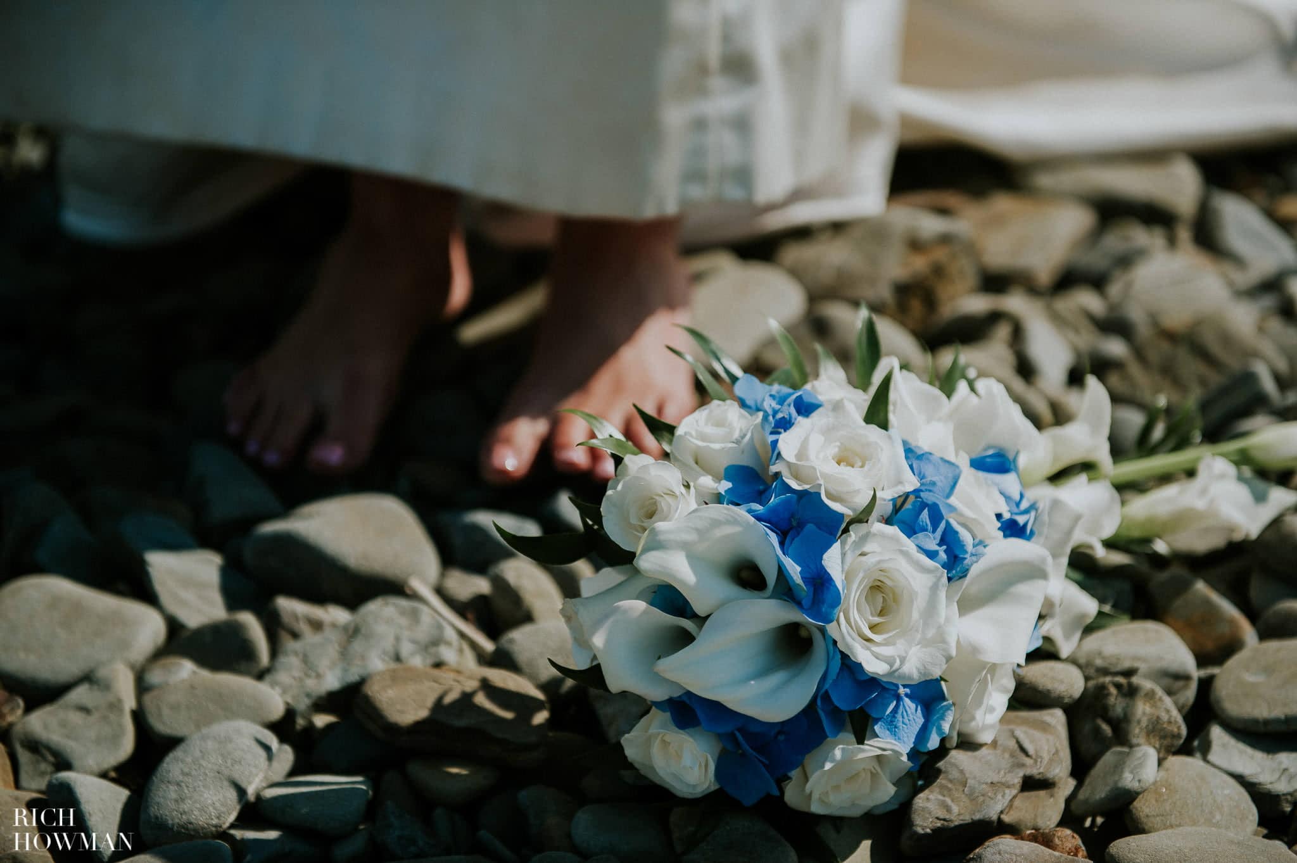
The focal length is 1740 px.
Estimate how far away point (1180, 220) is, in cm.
128.3
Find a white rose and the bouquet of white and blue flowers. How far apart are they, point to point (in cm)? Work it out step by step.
White rose: pixel (893, 606), depth ≈ 68.0 cm
Bouquet of white and blue flowers: pixel (833, 574), depth ≈ 67.3 cm
Gap in the image plane ≈ 2.8 cm
Depth gap = 68.0 - 67.3 = 0.7 cm
Total distance = sqrt(gap in the image plane^2 + depth gap^2) = sqrt(2.8^2 + 0.7^2) = 2.9 cm
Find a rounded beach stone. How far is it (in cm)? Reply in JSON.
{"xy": [342, 551], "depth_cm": 89.1}
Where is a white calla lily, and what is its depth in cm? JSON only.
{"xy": [752, 660], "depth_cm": 68.8}
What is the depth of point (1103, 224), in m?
1.295
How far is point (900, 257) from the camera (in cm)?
116.6
